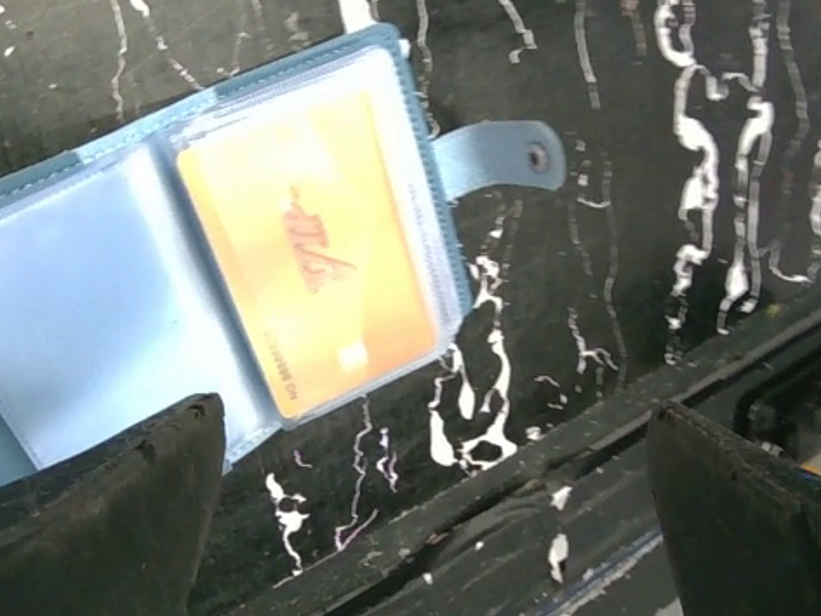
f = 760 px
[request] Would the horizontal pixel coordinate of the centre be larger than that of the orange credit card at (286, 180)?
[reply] yes
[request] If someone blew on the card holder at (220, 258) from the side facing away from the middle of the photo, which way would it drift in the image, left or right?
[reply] right
